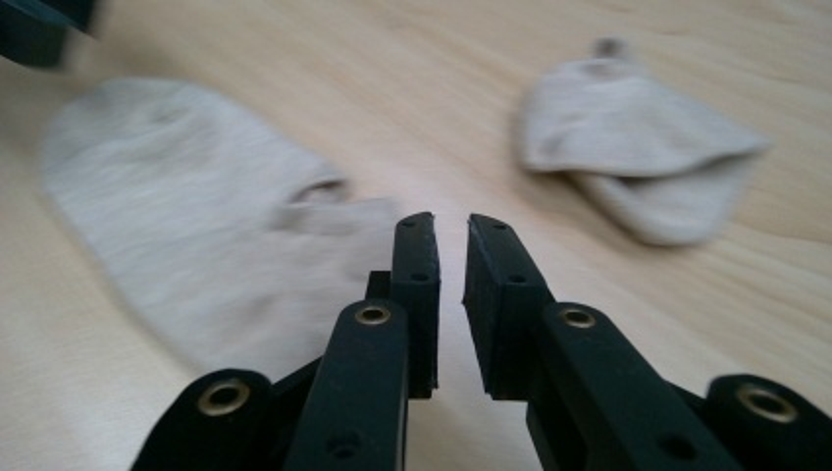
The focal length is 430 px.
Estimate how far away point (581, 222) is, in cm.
16.8
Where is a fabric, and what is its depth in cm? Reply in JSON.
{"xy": [654, 154], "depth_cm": 16.3}
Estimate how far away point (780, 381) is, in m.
0.137
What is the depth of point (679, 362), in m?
0.139
